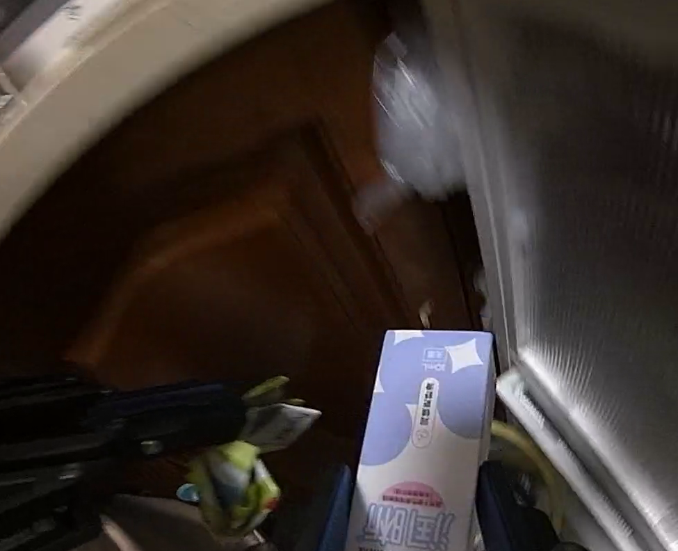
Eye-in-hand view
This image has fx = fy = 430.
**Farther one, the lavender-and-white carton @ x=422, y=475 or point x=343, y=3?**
Point x=343, y=3 is further.

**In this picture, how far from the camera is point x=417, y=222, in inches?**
That's 11.4 inches.

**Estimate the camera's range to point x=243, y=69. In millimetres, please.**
Point x=243, y=69 sits about 177 millimetres away.

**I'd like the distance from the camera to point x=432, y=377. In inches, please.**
Estimated at 4.5 inches.

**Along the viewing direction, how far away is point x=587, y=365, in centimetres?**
Estimated at 22.0 centimetres.

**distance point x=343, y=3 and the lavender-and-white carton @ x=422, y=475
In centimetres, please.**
I get 19.2 centimetres.

